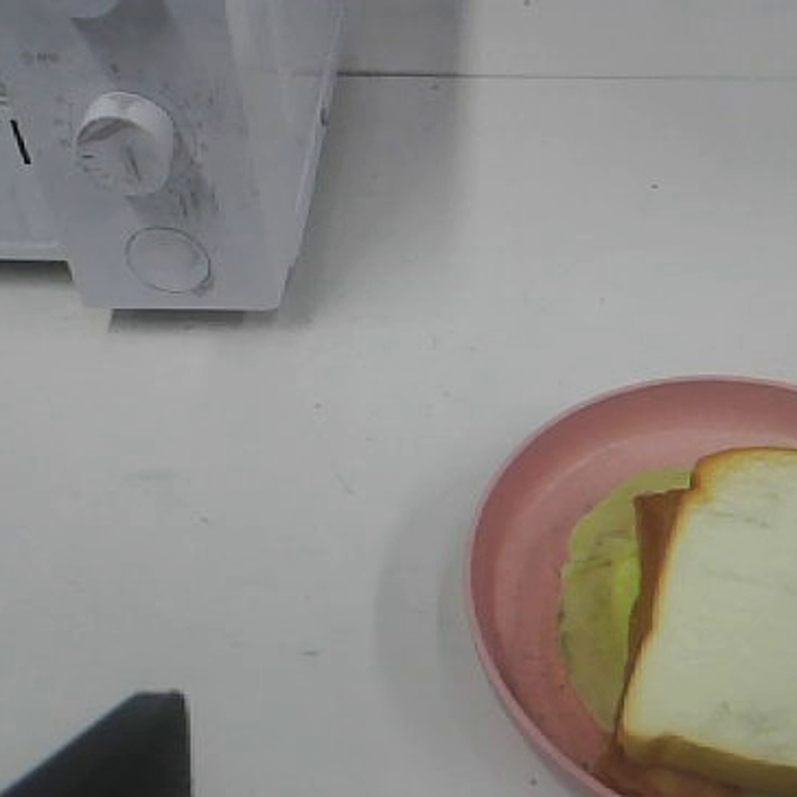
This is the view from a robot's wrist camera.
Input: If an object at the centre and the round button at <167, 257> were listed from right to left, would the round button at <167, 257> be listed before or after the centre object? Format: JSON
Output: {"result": "after"}
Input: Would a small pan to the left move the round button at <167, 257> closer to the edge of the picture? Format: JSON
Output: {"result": "no"}
